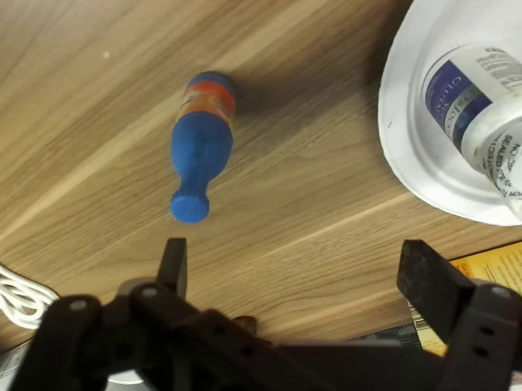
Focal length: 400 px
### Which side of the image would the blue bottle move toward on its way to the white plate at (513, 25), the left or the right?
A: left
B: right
B

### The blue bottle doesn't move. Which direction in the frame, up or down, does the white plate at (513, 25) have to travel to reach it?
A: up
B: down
B

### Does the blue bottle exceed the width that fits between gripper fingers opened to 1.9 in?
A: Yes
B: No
B

